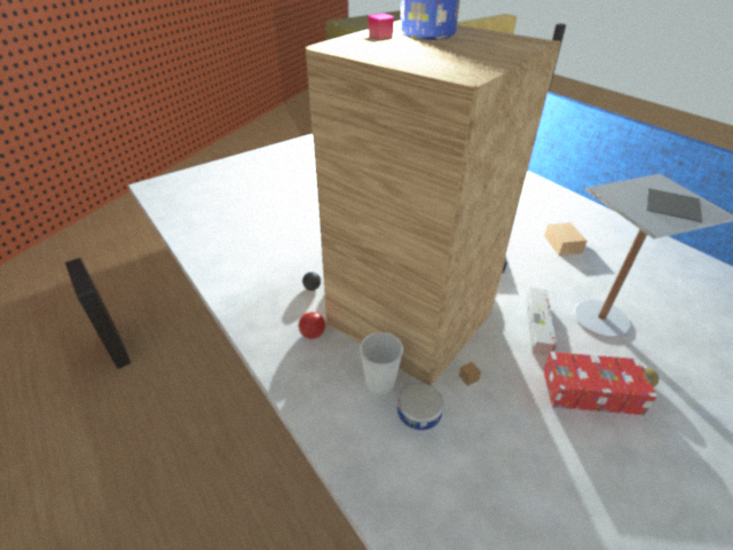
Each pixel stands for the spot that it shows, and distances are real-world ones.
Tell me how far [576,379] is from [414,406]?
0.307m

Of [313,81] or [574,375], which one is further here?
[574,375]

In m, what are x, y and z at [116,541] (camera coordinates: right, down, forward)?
(-0.820, 0.873, 1.471)

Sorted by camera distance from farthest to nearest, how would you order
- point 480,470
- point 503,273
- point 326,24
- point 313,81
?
1. point 326,24
2. point 503,273
3. point 480,470
4. point 313,81

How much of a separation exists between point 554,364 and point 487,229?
0.307 meters

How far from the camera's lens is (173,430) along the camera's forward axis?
5.832ft

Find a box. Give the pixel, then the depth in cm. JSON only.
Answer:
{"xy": [541, 321], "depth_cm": 98.1}

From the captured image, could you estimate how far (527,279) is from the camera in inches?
45.10

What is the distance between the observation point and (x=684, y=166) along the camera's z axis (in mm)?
1189

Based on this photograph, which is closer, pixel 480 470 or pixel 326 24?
pixel 480 470

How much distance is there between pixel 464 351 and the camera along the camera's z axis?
3.158 ft

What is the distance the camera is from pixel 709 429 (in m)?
0.824

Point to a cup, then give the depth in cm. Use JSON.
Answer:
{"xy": [380, 353], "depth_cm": 88.9}

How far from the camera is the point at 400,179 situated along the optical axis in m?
0.664

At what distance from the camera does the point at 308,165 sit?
1.623 meters

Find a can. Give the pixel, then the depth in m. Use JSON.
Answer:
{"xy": [419, 406], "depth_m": 0.818}

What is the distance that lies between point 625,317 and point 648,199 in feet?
1.037

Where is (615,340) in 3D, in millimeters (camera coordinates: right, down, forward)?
(548, 145, 987)

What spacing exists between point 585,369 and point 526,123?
0.472m

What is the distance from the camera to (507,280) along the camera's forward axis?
114.2 cm
